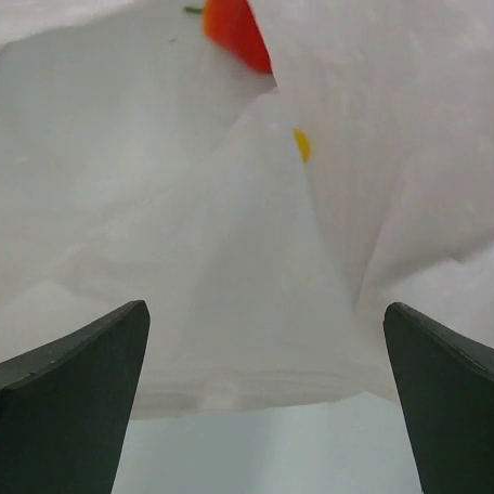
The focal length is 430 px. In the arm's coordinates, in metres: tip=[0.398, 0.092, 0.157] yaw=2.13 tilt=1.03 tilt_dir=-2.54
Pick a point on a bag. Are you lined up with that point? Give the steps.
Bag: pixel (108, 161)
Spot straight below the gripper: (277, 313)
Gap right in the image ≈ -0.122 m
Gap up in the image ≈ 0.111 m
Image right, in the arm's axes = (cos(yaw), sin(yaw)) = (cos(2.13), sin(2.13)) = (-0.531, 0.848)
Image up, in the arm's axes = (-sin(yaw), cos(yaw)) = (-0.848, -0.531)
Move = gap right * image right + gap up * image up = -0.122 * (-0.531, 0.848) + 0.111 * (-0.848, -0.531) = (-0.029, -0.162) m
Target = tip + move = (0.398, 0.092) + (-0.029, -0.162) = (0.369, -0.070) m
Distance to move = sqrt((-0.029)^2 + (-0.162)^2) = 0.165 m
Lined up (within 0.02 m)? 0.165 >= 0.02, so no
